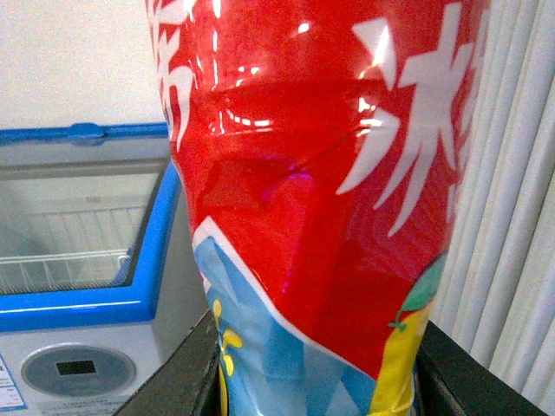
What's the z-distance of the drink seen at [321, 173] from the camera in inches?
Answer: around 2.2in
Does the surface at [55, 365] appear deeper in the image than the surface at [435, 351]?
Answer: yes
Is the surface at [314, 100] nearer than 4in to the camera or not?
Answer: yes
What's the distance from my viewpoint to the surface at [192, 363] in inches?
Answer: around 2.6in
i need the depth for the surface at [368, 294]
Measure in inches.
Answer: around 2.4in
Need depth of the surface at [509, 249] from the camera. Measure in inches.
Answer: around 16.4in
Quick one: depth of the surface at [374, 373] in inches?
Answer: around 2.5in
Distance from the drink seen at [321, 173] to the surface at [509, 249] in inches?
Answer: around 18.0in
